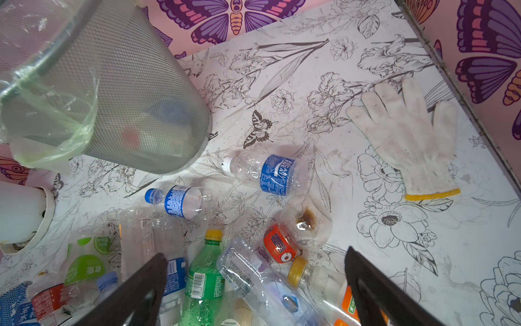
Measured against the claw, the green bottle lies left.
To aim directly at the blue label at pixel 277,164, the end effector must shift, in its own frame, down.
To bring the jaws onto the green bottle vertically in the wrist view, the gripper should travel 20.1 centimeters down.
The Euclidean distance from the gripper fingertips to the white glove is 35.7 centimeters.
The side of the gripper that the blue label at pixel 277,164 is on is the right.
